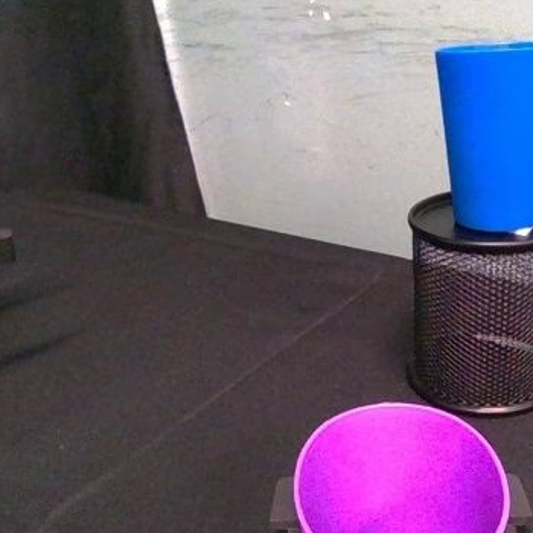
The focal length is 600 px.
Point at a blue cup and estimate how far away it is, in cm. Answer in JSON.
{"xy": [501, 89], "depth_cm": 25.2}
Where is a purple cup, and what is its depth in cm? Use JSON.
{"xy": [401, 488], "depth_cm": 17.1}
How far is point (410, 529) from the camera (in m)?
0.17
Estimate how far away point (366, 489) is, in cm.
17.1
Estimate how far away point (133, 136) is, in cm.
93.8
